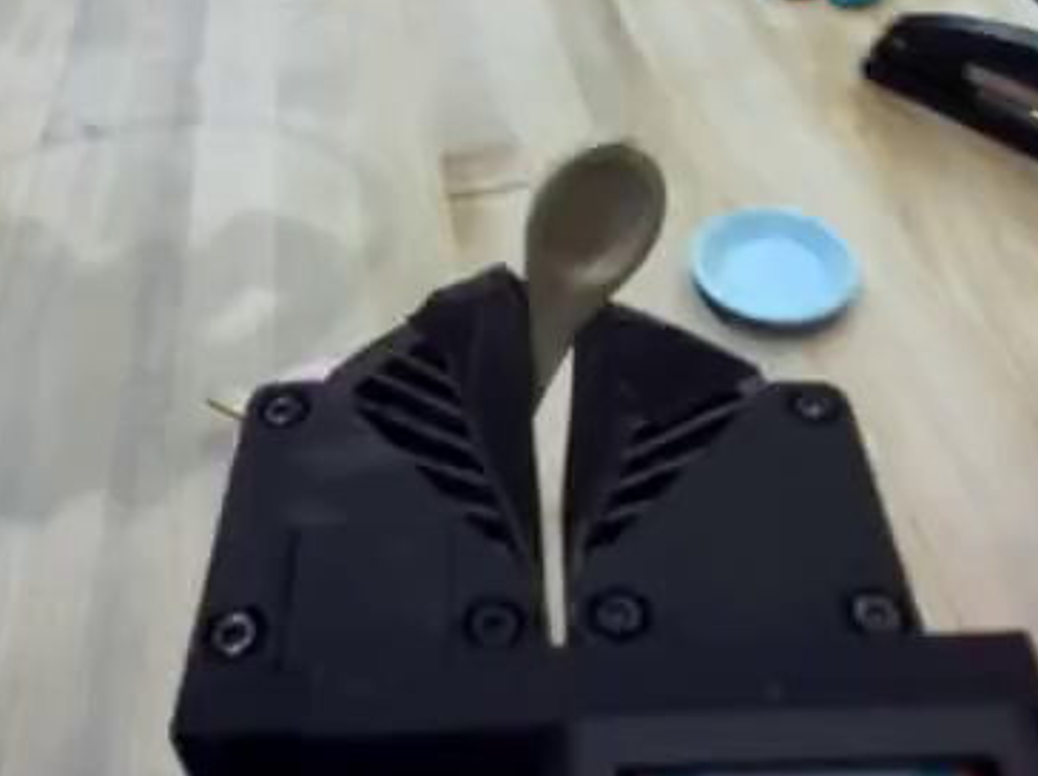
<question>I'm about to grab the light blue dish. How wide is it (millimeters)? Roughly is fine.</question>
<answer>79 mm</answer>
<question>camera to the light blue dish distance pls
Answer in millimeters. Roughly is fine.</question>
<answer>503 mm</answer>
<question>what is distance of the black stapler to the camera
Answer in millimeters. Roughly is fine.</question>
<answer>560 mm</answer>
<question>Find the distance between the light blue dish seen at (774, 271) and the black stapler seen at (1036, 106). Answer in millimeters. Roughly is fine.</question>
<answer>186 mm</answer>
